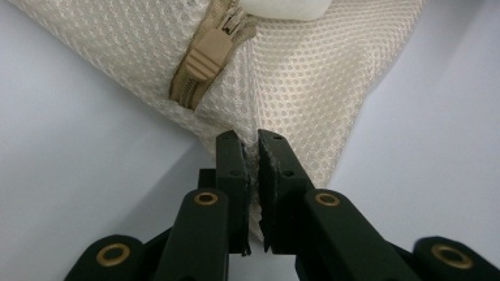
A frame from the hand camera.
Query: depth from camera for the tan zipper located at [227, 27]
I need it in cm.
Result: about 8.7 cm
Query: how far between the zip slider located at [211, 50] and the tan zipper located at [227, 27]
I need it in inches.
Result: about 0.3 in
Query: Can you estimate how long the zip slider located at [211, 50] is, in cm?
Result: about 2.5 cm
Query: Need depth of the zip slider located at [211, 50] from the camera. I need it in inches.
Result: about 3.4 in
